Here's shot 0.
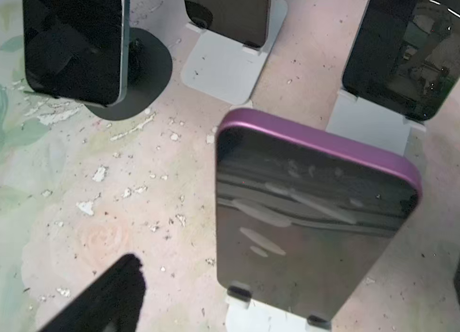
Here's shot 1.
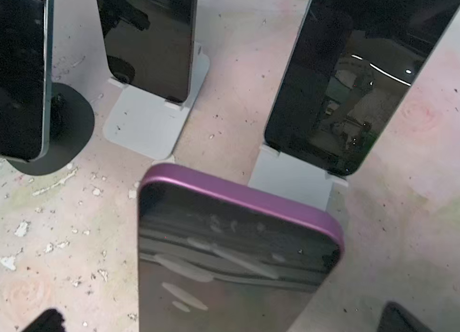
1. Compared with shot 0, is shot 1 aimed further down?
No
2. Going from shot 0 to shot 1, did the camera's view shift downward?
No
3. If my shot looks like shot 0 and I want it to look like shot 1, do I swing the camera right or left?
Right
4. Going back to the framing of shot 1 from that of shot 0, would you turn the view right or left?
Right
